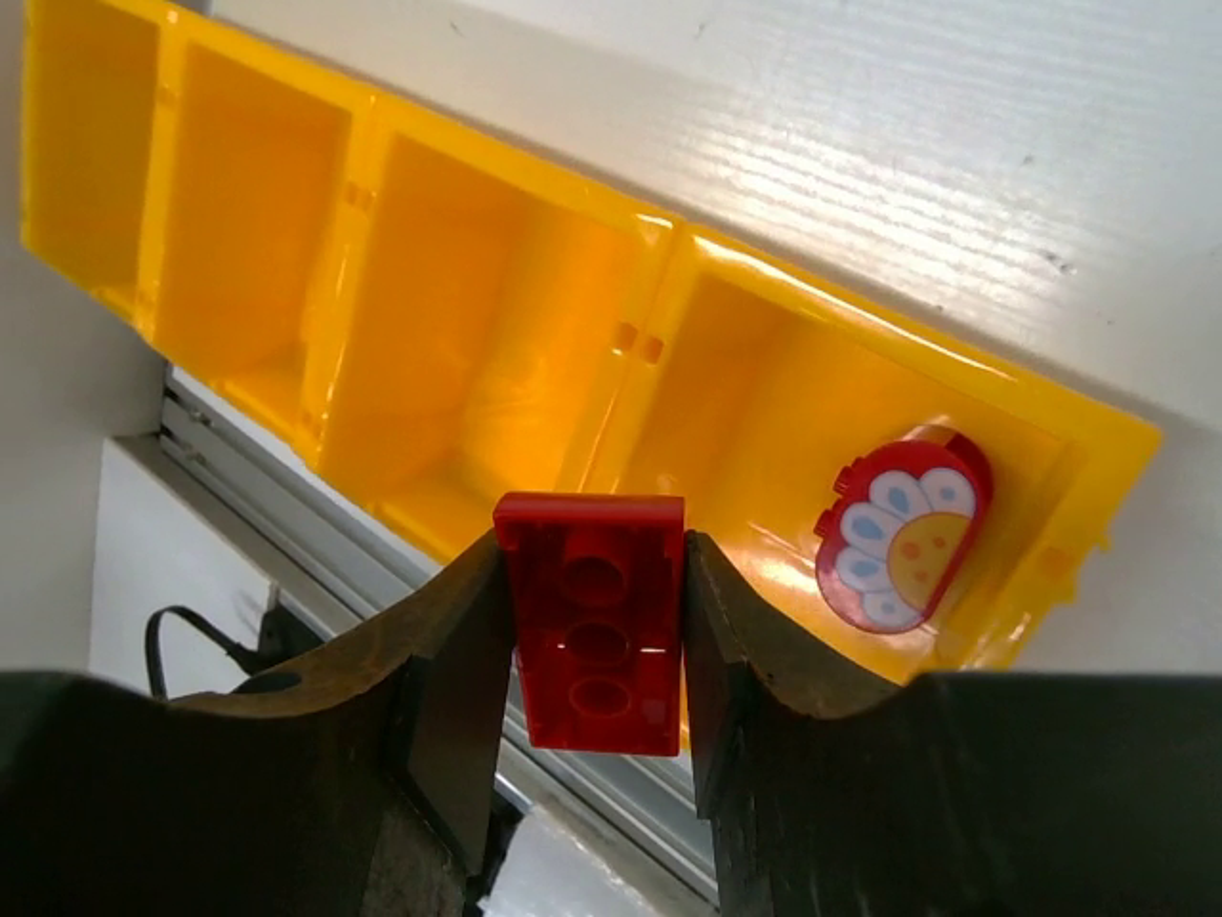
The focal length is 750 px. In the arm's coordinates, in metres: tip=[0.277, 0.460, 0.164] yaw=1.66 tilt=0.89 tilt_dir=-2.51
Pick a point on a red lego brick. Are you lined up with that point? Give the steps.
Red lego brick: at (596, 621)
Spot straight below the gripper: (598, 549)
Gap right in the image ≈ 0.010 m
Gap up in the image ≈ -0.009 m
Image right, in the arm's axes = (cos(yaw), sin(yaw)) = (cos(1.66), sin(1.66)) = (-0.089, 0.996)
Image up, in the arm's axes = (-sin(yaw), cos(yaw)) = (-0.996, -0.089)
Move = gap right × image right + gap up × image up = 0.010 × (-0.089, 0.996) + (-0.009) × (-0.996, -0.089) = (0.008, 0.011) m
Target = tip + move = (0.277, 0.460) + (0.008, 0.011) = (0.285, 0.471) m
Distance to move = √(0.008² + 0.011²) = 0.014 m
Lined up (within 0.02 m)? 0.014 < 0.02, so yes
